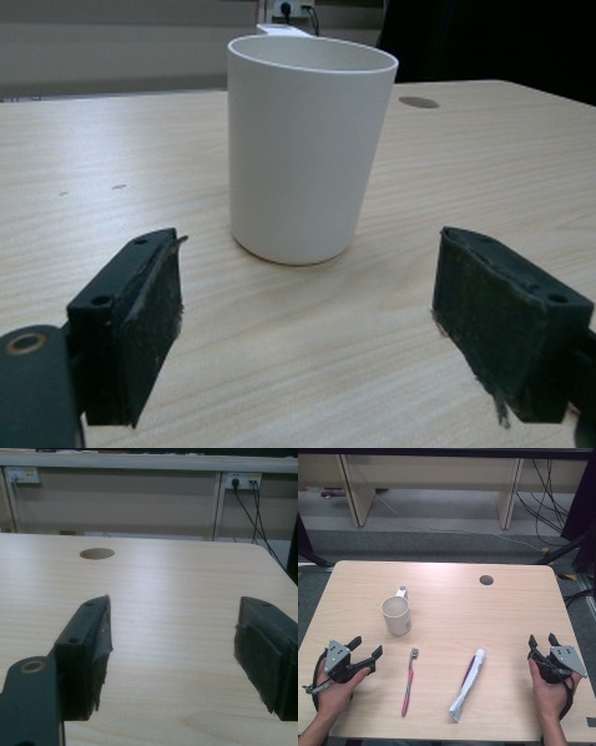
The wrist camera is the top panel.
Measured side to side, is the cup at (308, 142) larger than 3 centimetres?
Yes
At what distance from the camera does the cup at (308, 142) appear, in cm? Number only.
16.5
